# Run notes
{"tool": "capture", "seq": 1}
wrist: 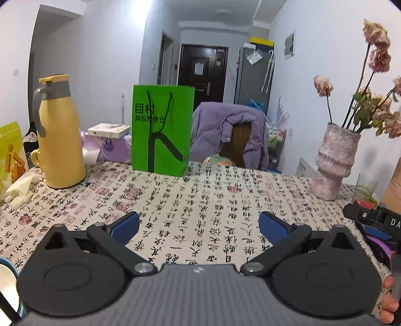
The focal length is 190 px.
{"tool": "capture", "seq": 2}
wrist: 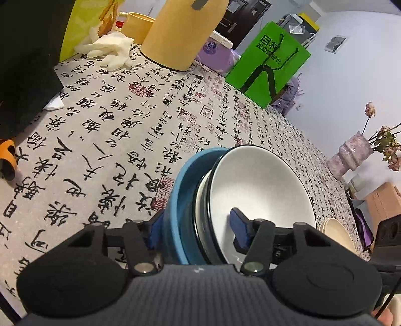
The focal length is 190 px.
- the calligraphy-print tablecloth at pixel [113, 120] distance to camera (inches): 8
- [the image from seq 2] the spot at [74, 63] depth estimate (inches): 9
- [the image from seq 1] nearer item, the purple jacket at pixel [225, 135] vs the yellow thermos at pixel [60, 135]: yellow thermos
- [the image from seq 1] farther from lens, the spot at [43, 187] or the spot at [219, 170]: spot at [219, 170]
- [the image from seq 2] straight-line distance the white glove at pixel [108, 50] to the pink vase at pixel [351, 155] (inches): 38
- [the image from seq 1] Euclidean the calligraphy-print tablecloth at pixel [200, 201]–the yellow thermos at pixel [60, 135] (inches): 17
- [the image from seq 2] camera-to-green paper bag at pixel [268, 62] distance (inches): 21
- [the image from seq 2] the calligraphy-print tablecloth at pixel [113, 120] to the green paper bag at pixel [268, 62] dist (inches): 21
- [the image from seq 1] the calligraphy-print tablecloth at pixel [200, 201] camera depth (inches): 19
